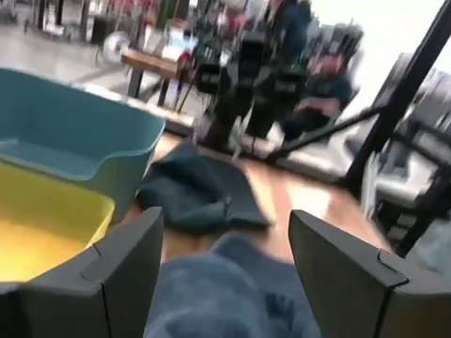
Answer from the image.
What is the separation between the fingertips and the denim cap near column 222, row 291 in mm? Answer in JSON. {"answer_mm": 212}
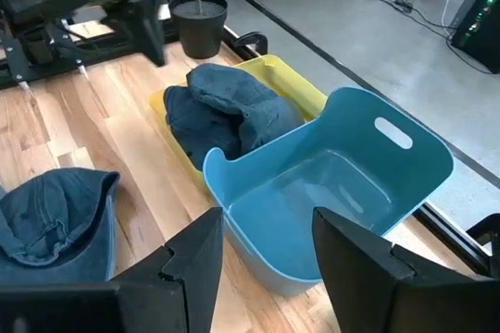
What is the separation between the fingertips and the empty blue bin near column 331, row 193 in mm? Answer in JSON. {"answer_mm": 365}
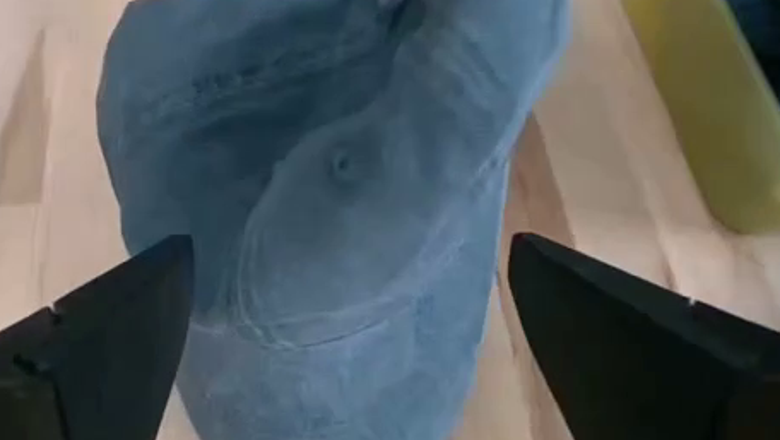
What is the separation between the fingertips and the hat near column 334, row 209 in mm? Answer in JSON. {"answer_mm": 19}
